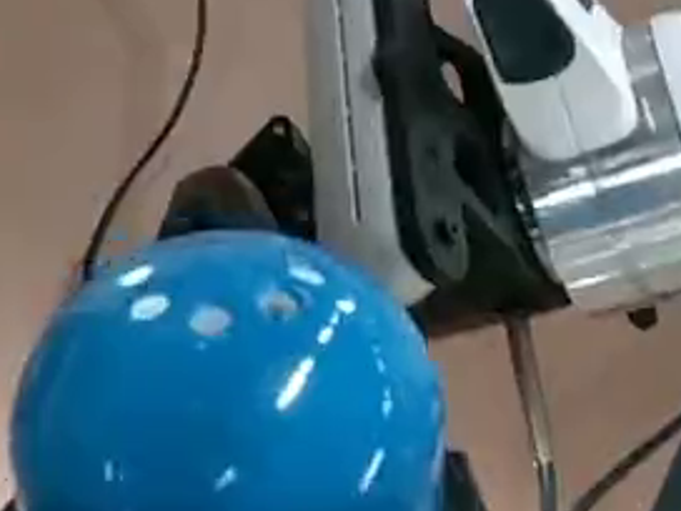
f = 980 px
> How far is the spot at 356,246 from where the picture was taken?
24.3cm
> How far is the blue cone near 231,442 from where the picture was taken?
10.8cm
> How far is the spot at 444,299 from where the picture was taken?
29.4cm
> How far is the spot at 231,489 from where the picture was taken?
10.8cm
